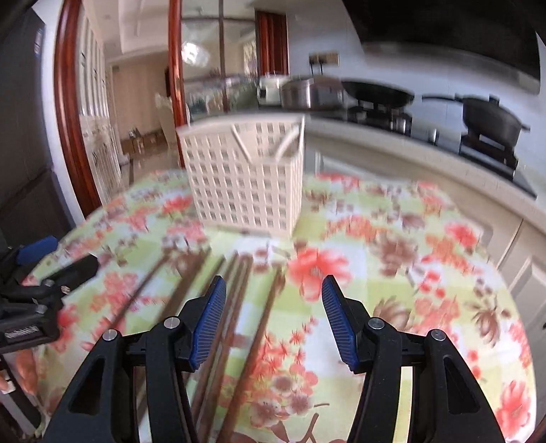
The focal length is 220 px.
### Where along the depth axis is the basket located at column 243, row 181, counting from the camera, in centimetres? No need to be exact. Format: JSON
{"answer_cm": 26}

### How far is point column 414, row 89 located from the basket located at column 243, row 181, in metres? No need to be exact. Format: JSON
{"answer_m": 1.06}

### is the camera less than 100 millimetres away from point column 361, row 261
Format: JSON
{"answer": false}

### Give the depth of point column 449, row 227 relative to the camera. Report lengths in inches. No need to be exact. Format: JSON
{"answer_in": 12}

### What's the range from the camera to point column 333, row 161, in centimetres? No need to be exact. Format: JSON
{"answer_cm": 69}

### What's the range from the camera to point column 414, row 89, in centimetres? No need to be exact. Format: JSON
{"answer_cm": 76}

